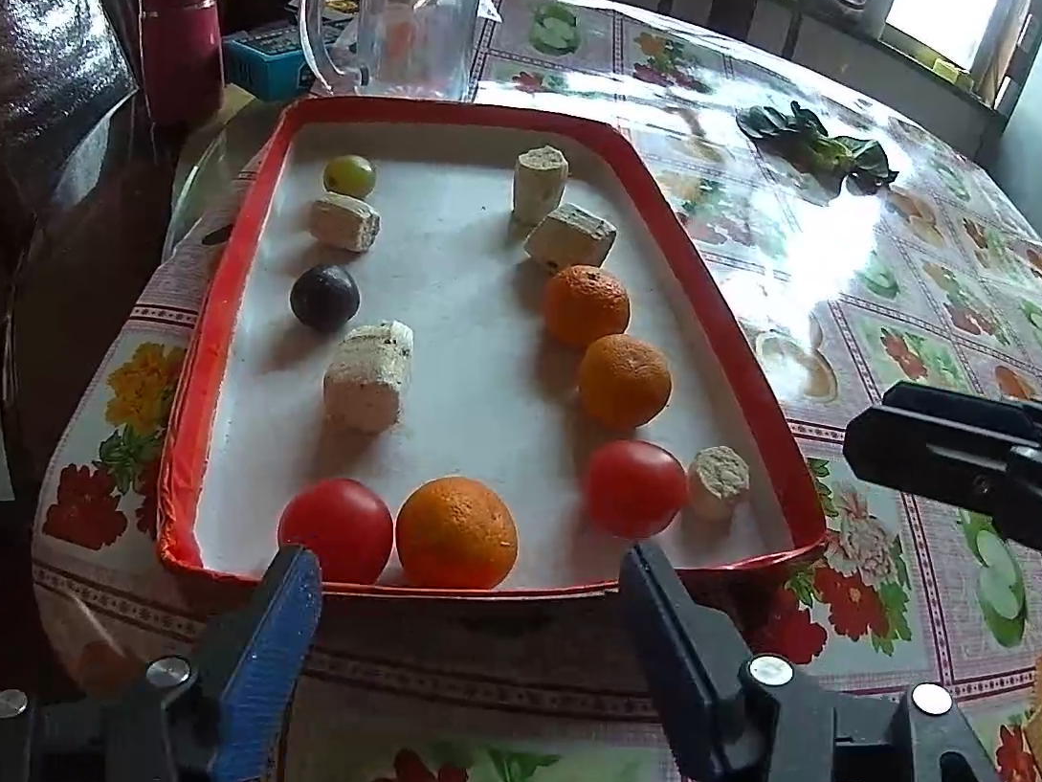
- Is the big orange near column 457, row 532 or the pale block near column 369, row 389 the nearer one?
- The big orange
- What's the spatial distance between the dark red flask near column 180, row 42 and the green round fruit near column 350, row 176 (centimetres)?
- 25.4 cm
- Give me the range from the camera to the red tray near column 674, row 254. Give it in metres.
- 0.274 m
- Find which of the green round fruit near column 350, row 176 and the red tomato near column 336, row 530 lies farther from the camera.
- The green round fruit
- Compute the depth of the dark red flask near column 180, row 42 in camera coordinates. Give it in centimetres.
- 36.5 cm
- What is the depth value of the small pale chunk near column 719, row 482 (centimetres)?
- 18.7 cm
